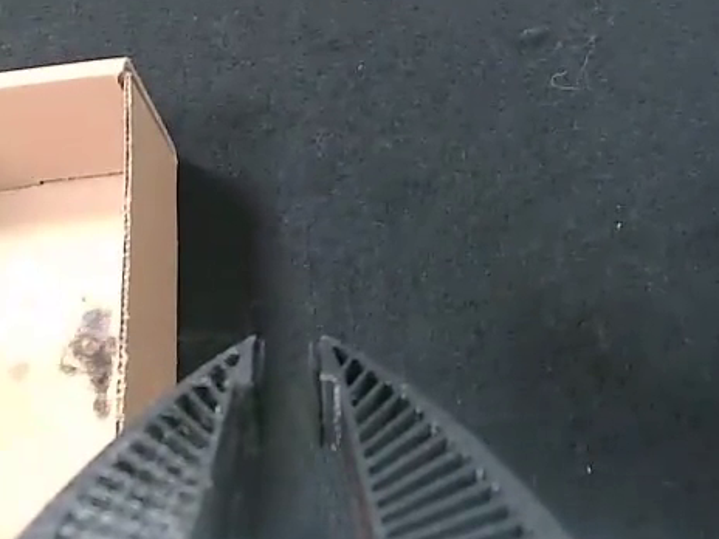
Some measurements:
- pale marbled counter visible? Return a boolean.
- false
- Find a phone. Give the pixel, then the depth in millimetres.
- I can't tell, because I don't see any phone.
